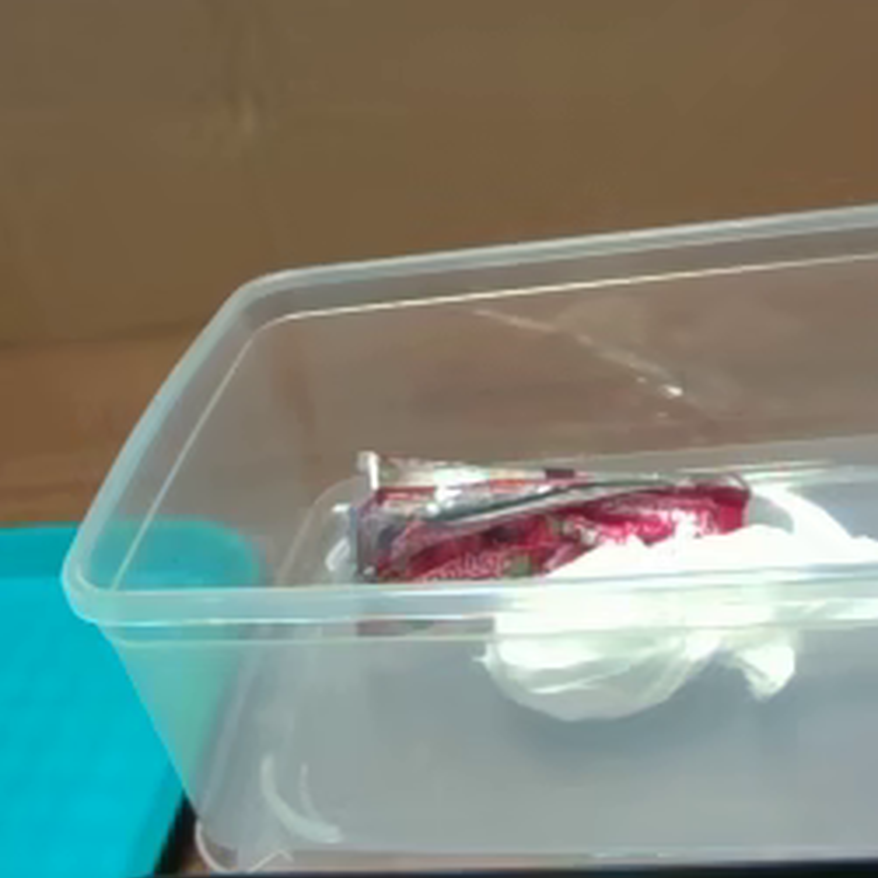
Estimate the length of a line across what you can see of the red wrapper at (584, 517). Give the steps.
Actual size ≈ 12.9 cm
Edge pixels: (355, 517), (743, 517)
Apparent size = 743 - 355 = 388 px
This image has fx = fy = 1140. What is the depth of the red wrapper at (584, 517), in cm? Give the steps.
Depth = focal length × actual size / apparent size = 1140 × 12.9 / 388 = 37.9 cm
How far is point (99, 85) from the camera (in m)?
0.602
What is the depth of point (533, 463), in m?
0.440
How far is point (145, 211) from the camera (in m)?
0.634
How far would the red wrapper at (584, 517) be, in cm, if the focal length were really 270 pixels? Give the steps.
Depth = focal length × actual size / apparent size = 270 × 12.9 / 388 = 9.0 cm
